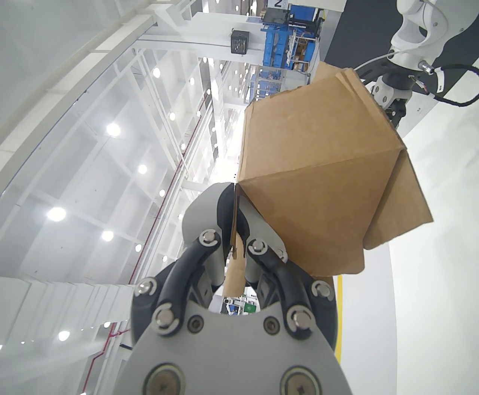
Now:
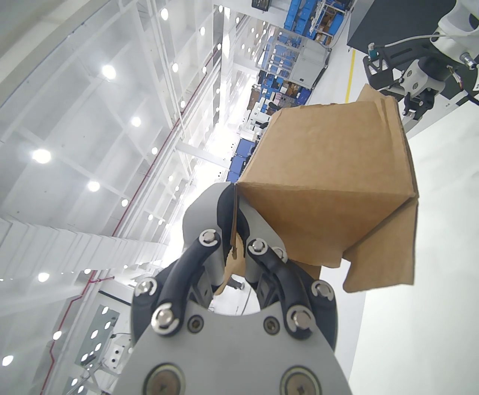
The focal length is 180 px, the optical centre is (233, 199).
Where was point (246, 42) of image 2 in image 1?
[232, 83]
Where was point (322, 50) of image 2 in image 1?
[302, 77]
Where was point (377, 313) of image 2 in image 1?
[411, 324]
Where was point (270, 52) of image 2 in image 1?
[254, 88]
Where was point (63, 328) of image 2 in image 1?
[87, 389]
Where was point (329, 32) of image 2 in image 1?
[305, 59]
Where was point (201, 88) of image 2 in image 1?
[198, 130]
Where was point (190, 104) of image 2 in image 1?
[190, 146]
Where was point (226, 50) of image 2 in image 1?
[216, 93]
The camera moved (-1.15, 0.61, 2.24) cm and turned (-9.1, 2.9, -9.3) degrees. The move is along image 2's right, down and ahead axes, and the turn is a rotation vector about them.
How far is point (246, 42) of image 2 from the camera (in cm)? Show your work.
Match in image 1: (232, 83)
Lens distortion: too large to triangulate
Estimated depth ≈ 950.2 cm
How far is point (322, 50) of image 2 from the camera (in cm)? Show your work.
Match in image 1: (302, 77)
Lens distortion: too large to triangulate
Estimated depth ≈ 479.9 cm
